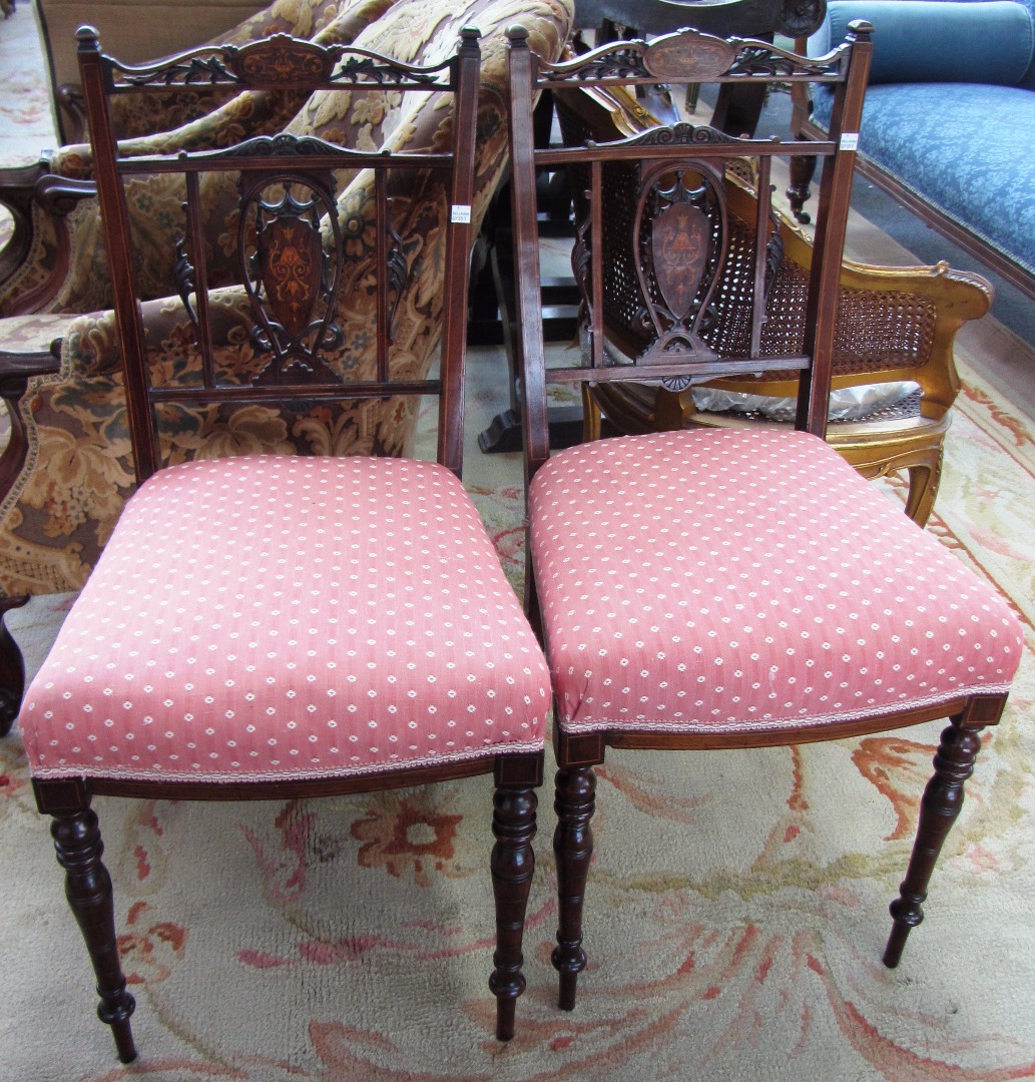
Q1. How about the chair wooden backrest at (294,234), does it exceed 0.2 metres across?
A1. Yes.

Q2. What is the length of the rosewood chair frame at (288,383) at its widest or tallest, whichever is longer?
A2. Approximately 0.95 metres.

Q3. how long is the thing, the chair pink seat cushion at (288,629)
A3. Approximately 0.39 metres.

Q4. How far from the chair pink seat cushion at (288,629) is the chair wooden backrest at (294,234)?
A4. Approximately 0.42 metres.

